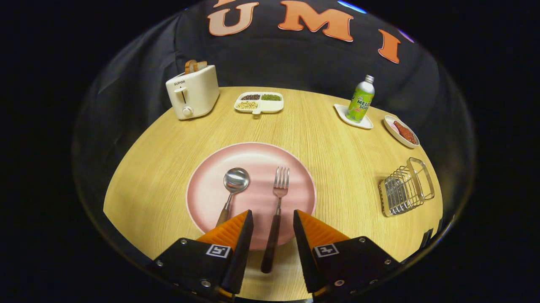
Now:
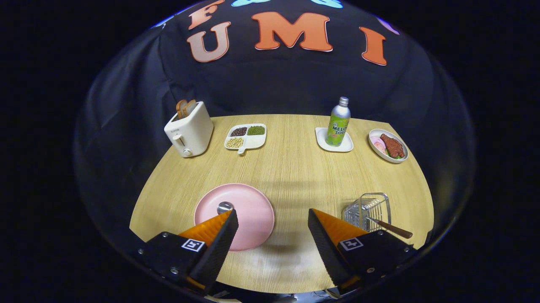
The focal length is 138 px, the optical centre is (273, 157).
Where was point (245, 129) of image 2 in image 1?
[258, 96]
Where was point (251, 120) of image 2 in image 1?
[264, 90]
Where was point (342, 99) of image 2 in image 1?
[368, 76]
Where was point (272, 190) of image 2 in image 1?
[299, 155]
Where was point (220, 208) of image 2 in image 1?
[229, 177]
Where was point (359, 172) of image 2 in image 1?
[383, 148]
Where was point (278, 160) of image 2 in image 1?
[301, 126]
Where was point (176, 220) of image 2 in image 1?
[160, 196]
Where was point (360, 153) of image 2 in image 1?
[379, 133]
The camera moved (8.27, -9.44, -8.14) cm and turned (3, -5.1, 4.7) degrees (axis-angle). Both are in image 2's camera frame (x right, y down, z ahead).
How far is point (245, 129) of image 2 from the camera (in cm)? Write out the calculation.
Match in image 1: (258, 96)
Lens distortion: too large to triangulate
Estimated depth ~ 55.6 cm
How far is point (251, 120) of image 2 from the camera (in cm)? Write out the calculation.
Match in image 1: (264, 90)
Lens distortion: too large to triangulate
Estimated depth ~ 65.0 cm
